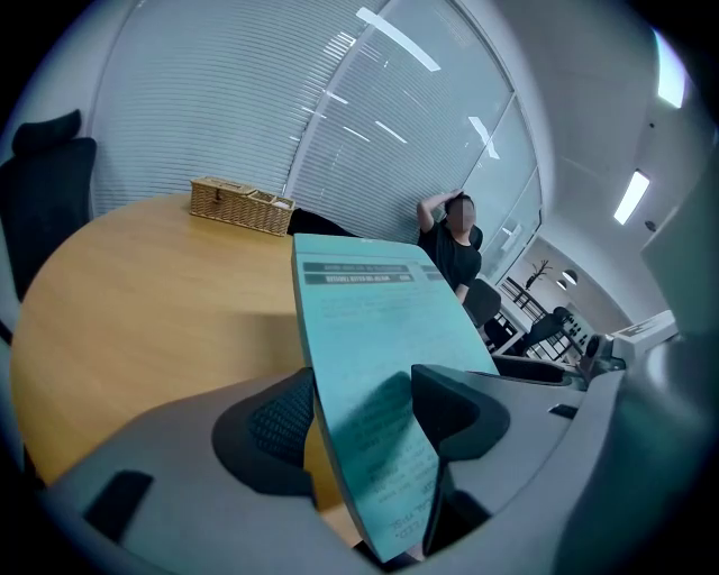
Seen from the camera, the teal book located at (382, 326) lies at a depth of 11.3 cm.
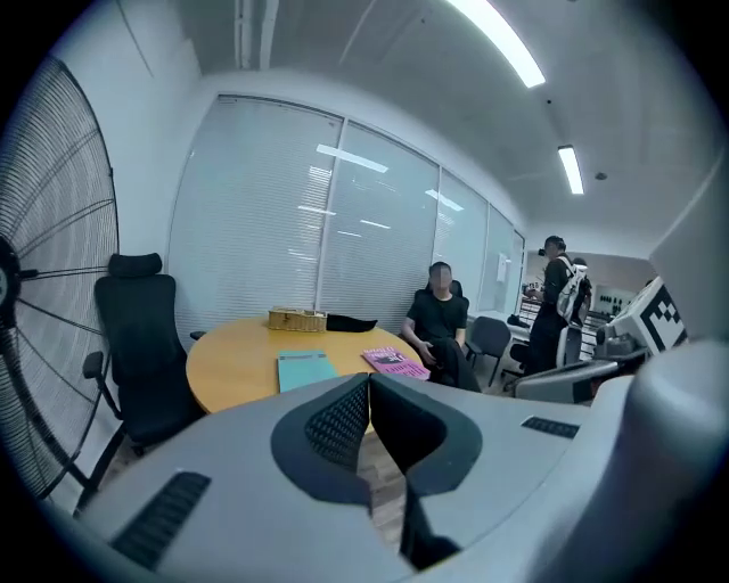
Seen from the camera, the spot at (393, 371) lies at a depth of 54.4 cm.
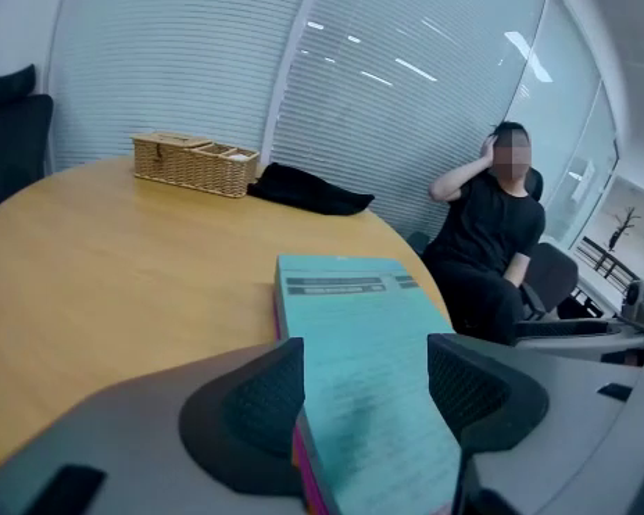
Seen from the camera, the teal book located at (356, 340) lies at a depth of 16.9 cm.
